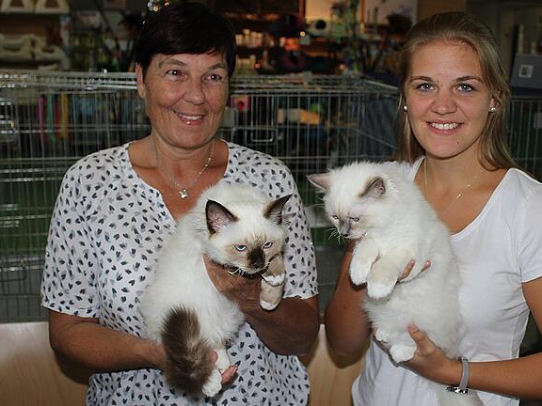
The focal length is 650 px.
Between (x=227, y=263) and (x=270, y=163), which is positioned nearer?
(x=227, y=263)

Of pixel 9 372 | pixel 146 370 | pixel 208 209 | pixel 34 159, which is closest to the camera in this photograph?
pixel 208 209

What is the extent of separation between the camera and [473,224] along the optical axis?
53.9 inches

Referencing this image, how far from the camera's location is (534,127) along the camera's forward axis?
9.02 feet

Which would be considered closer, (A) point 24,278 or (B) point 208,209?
(B) point 208,209

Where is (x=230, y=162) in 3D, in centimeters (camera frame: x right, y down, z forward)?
(-10, -10, 166)

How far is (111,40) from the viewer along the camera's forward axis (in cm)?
481

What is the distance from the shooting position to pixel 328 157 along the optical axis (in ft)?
10.2

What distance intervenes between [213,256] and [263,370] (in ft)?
1.21

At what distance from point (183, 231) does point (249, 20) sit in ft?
18.2

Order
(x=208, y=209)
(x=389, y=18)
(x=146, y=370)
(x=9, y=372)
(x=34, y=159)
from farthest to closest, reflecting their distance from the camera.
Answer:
(x=389, y=18), (x=34, y=159), (x=9, y=372), (x=146, y=370), (x=208, y=209)

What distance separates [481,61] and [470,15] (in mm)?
135

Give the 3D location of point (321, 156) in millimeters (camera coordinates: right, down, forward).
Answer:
(241, -223, 3103)

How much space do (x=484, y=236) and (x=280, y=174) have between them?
20.7 inches

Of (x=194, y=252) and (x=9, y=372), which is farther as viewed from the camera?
(x=9, y=372)

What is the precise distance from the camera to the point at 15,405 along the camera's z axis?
204cm

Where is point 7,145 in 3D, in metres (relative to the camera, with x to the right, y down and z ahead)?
(-1.22, -0.27, 3.09)

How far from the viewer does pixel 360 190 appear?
1441 mm

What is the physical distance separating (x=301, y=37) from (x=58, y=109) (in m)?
2.05

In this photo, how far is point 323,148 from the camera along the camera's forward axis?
331cm

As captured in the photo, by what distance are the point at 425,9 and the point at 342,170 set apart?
587 cm

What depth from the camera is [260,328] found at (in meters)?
1.46

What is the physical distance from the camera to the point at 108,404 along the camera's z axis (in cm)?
158
